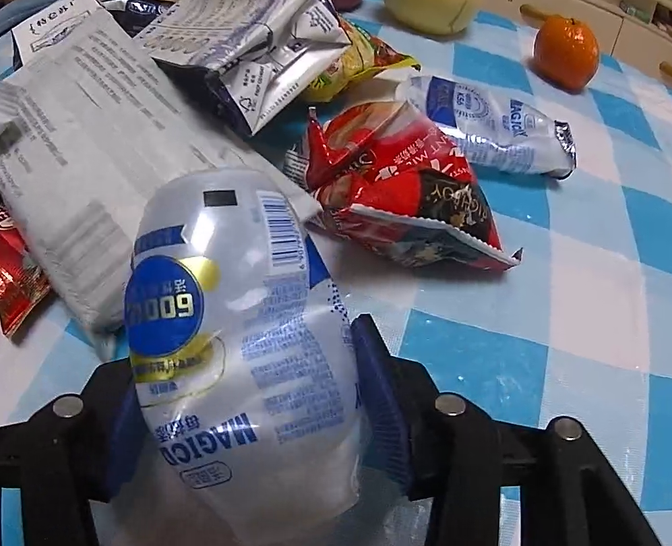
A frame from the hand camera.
The straight-line distance between the surface at <307, 489> and the surface at <235, 23> is 15 cm.
Out of the surface at <570, 334> and the surface at <213, 352>, the one further from the camera is the surface at <570, 334>.
When the surface at <307, 489> and the surface at <79, 285> are compared by camera distance, the farther is the surface at <79, 285>.
The surface at <235, 23> appears at a camera distance of 13 cm.
The camera is separated from the surface at <227, 434> by 8 cm.
The 3D distance between the surface at <147, 354> and the surface at <79, 285> comes to 5 cm.
